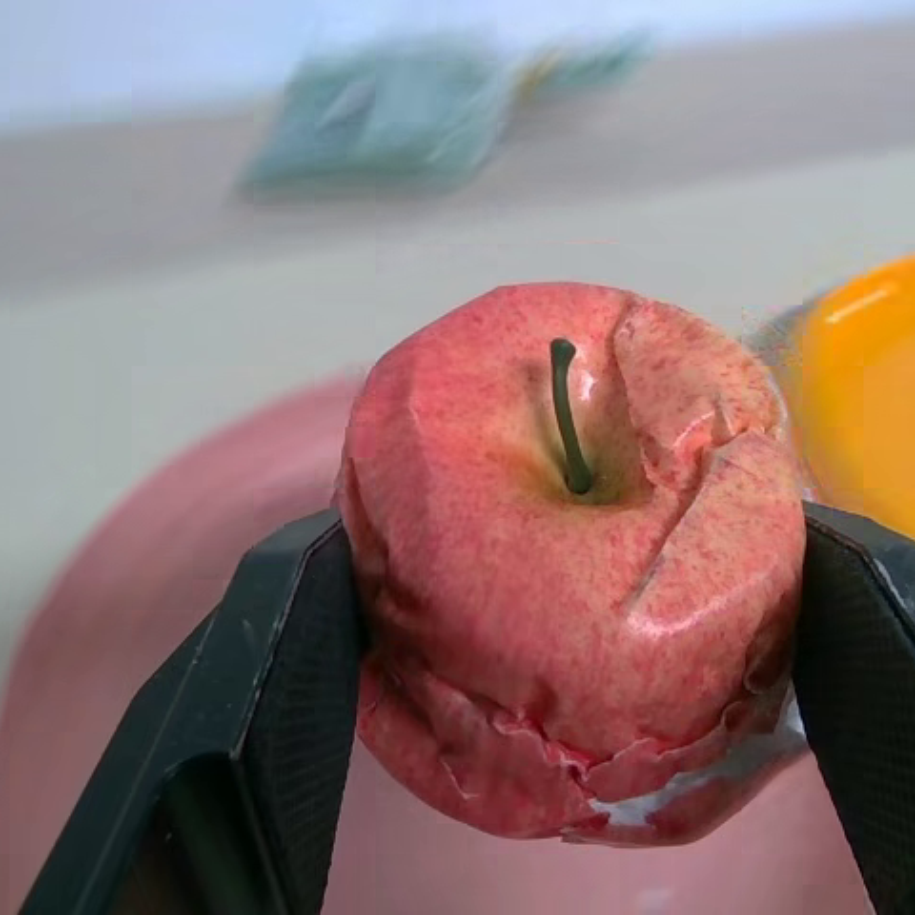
the red-pink apple observed depth (meters): 0.075
grip width for the red-pink apple (meters): 0.051
